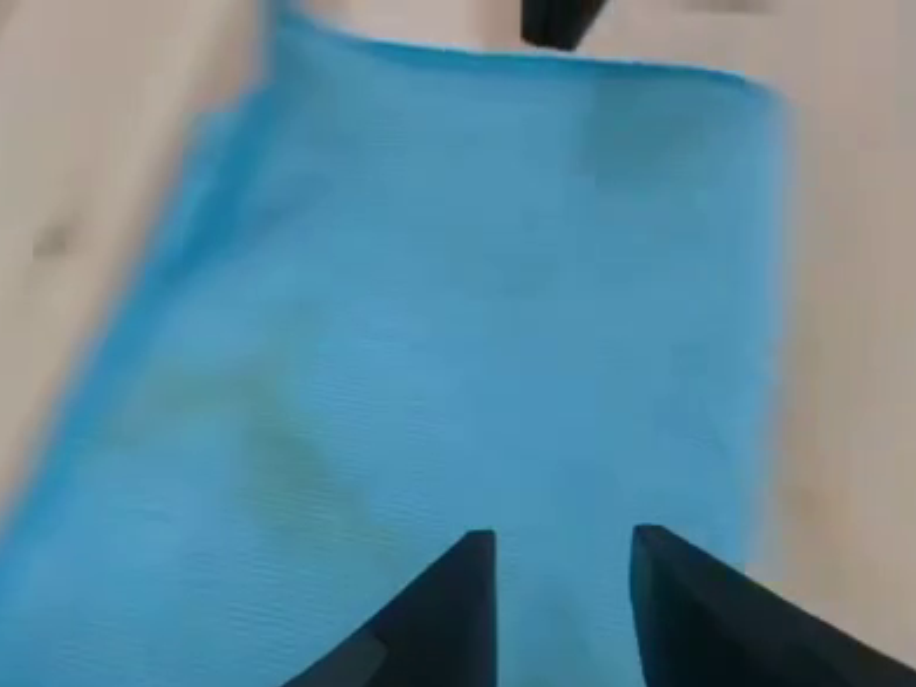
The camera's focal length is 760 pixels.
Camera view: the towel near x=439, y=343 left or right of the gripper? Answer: Left
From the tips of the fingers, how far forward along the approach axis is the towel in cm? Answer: About 8.1 cm
